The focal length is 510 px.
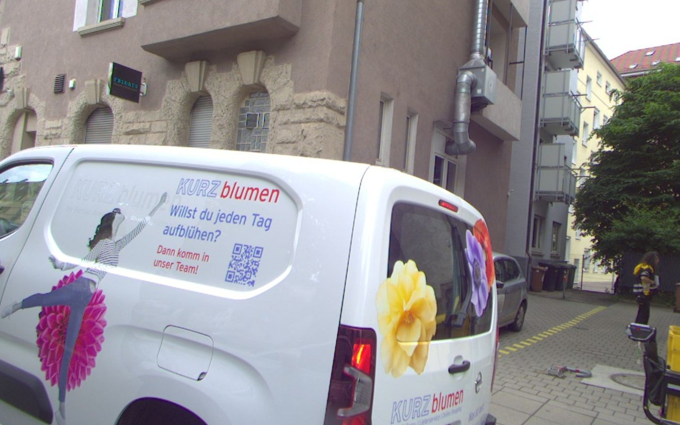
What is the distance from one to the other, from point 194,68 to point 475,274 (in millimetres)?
8245

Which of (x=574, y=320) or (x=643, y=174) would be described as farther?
(x=643, y=174)

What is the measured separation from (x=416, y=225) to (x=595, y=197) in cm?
2417

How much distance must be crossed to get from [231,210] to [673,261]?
63.6ft

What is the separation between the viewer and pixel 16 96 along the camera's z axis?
13974mm

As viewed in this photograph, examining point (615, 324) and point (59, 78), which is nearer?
point (615, 324)

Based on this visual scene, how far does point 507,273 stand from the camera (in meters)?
2.81

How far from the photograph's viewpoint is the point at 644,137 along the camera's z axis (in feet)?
68.9

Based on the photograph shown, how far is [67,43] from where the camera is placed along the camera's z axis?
12.8m

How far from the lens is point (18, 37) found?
47.1 feet

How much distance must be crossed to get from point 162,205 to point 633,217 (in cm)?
1899

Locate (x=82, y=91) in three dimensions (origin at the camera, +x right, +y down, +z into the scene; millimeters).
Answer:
(-5927, -2690, 12279)

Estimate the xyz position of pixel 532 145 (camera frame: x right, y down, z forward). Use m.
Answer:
(7.29, -2.44, 18.69)

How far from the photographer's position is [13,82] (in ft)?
46.9

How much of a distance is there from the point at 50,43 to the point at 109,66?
2868mm

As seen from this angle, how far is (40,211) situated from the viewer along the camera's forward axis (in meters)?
2.92

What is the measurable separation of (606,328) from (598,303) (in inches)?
202

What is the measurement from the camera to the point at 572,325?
1069 centimetres

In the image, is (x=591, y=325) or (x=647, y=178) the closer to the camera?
(x=591, y=325)

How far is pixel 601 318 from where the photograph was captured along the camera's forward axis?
12135 mm

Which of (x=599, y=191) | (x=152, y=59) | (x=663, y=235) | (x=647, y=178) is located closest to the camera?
(x=152, y=59)

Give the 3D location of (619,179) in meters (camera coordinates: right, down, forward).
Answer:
(12.03, -1.36, 20.99)

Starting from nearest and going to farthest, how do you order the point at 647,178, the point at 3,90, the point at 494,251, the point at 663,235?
the point at 494,251 → the point at 3,90 → the point at 663,235 → the point at 647,178
